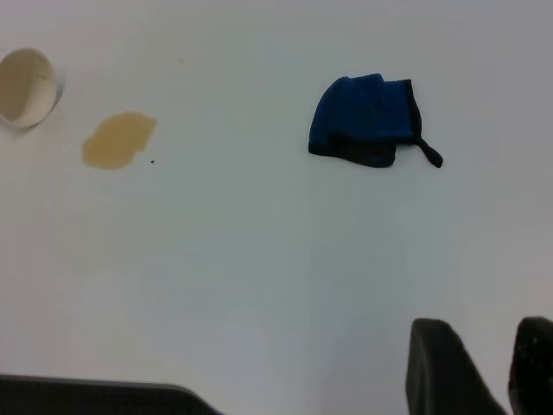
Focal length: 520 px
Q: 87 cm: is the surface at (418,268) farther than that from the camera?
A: No.
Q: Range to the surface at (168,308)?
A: Close to 50.8 cm.
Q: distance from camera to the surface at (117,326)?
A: Roughly 50.0 cm from the viewpoint.
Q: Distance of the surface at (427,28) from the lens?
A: Depth: 71.3 cm.
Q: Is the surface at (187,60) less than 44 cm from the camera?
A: No.
